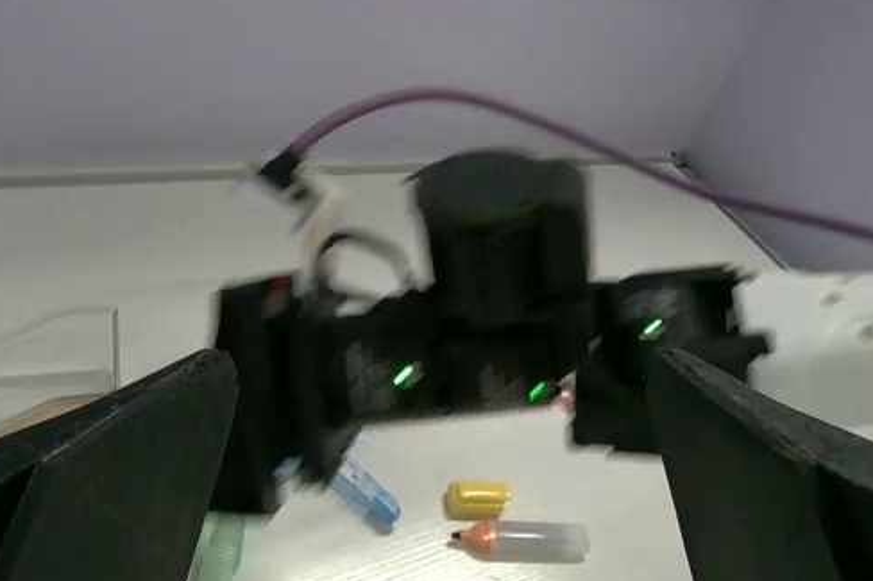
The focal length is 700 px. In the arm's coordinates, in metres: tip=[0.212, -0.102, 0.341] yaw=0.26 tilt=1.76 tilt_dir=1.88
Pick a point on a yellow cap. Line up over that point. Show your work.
Yellow cap: at (478, 499)
Where the gripper would land: below the image
Offset right in the image ≈ 0.103 m
Offset up in the image ≈ 0.185 m
Image right, in the arm's axes = (cos(yaw), sin(yaw)) = (cos(0.26), sin(0.26)) = (0.966, 0.257)
Image up, in the arm's axes = (-sin(yaw), cos(yaw)) = (-0.257, 0.966)
Move = offset right × image right + offset up × image up = 0.103 × (0.966, 0.257) + 0.185 × (-0.257, 0.966) = (0.052, 0.205) m
Goal = tip + move = (0.212, -0.102) + (0.052, 0.205) = (0.264, 0.103) m
Length of the move = √(0.052² + 0.205²) = 0.211 m
Lined up already (within 0.02 m)? 0.211 ≥ 0.02, so no
